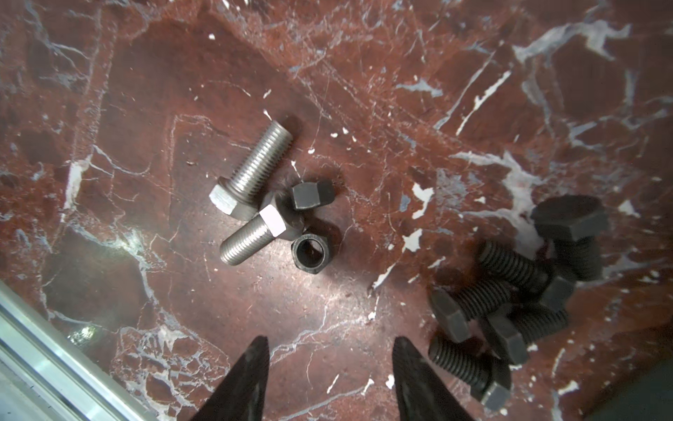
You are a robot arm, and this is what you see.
> The point at 505,141 to the red marble tabletop seen at 174,73, how far? Answer in cm. Leave out the unit.
18
> How much distance separates the camera from the red marble tabletop seen at 174,73? Answer in cm. Leave out the unit.
14
> So which is further, the point at 207,151 or the point at 505,141?
point at 207,151
> How far is the point at 589,138 from where the picture was taken? Answer in cm. Leave out the unit.
11
> Estimate the camera's range to the point at 429,55. Answer in cm. Leave out the unit.
11
